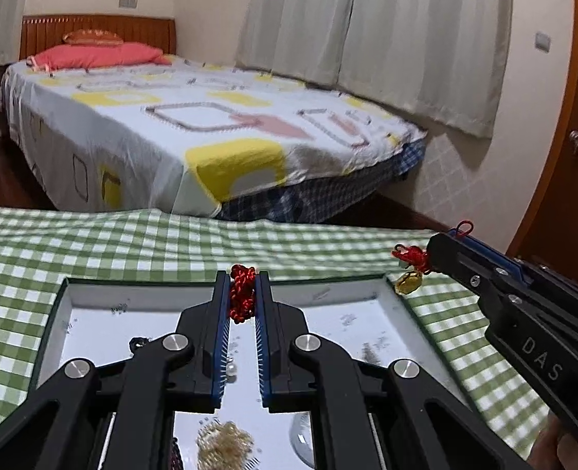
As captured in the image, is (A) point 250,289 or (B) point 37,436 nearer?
(B) point 37,436

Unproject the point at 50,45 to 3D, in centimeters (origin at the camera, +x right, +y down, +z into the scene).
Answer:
(-162.0, -129.5, 142.5)

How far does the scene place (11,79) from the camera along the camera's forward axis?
1104 mm

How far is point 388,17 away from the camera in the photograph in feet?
4.35

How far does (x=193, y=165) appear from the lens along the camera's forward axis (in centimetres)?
43.7

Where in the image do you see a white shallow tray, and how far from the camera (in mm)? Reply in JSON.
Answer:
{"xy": [397, 309], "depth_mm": 325}

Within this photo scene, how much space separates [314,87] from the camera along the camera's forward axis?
1734 mm

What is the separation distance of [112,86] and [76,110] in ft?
1.03

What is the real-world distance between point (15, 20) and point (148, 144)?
6.520 ft

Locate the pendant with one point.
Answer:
(409,283)

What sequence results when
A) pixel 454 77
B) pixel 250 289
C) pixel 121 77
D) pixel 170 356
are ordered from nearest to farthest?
pixel 170 356 < pixel 250 289 < pixel 121 77 < pixel 454 77

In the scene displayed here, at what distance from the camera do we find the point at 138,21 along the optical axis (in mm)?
1932

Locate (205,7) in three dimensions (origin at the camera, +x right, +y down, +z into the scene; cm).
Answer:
(-62.6, -184.4, 203.2)

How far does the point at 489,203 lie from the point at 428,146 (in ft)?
1.54

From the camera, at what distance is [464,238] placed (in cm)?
15.5

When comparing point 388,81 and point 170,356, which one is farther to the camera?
point 388,81

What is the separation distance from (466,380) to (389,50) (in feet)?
5.28

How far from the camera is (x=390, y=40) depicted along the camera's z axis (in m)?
1.37

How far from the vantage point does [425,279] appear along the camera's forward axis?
0.41 m
